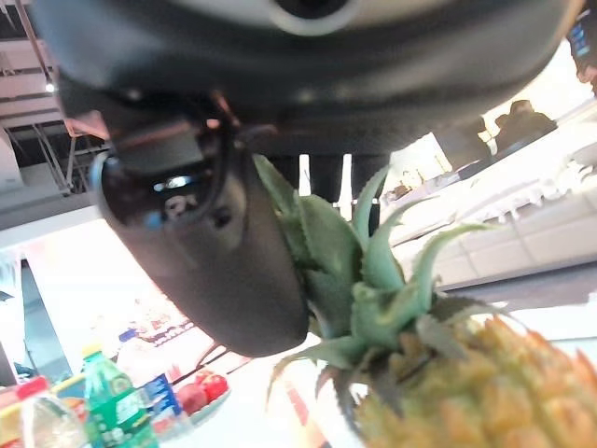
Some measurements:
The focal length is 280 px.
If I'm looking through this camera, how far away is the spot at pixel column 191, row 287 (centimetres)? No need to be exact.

7 cm from the camera.

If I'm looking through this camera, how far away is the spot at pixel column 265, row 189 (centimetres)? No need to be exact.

7 cm from the camera.

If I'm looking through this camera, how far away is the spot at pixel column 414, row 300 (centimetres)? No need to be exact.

9 cm from the camera.

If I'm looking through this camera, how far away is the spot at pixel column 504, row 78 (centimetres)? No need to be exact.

5 cm from the camera.

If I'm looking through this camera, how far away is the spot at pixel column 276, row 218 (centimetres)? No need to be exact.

8 cm from the camera.

